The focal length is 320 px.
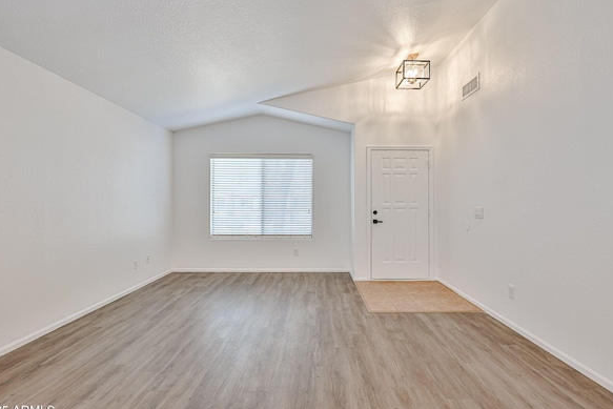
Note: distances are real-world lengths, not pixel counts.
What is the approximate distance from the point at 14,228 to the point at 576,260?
4309mm

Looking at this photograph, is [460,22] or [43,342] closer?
[43,342]

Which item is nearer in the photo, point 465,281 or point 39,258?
point 39,258

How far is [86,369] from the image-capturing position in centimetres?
230

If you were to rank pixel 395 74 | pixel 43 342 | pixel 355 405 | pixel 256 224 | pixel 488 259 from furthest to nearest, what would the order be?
pixel 256 224, pixel 395 74, pixel 488 259, pixel 43 342, pixel 355 405

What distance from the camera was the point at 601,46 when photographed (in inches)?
79.4

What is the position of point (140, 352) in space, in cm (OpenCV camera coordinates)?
(-131, 117, 256)

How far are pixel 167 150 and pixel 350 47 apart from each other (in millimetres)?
3467

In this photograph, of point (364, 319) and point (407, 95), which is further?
point (407, 95)

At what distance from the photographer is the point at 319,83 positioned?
4551 millimetres

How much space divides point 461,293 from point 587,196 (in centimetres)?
221

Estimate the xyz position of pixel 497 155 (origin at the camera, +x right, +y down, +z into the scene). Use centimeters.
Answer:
(195, -50, 321)

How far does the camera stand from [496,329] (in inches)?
115

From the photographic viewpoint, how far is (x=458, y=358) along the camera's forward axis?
7.83ft

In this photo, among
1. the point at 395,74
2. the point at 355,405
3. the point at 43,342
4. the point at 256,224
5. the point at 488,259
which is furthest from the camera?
the point at 256,224

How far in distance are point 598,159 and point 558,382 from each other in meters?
1.47

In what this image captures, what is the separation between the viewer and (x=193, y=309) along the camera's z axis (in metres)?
3.61

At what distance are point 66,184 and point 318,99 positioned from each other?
132 inches

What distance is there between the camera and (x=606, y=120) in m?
1.99

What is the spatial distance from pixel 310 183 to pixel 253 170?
3.32 feet

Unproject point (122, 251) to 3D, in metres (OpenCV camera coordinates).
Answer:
(-2.34, 0.61, 4.16)

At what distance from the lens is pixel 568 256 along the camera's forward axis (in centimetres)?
228

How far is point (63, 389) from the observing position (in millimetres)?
2049
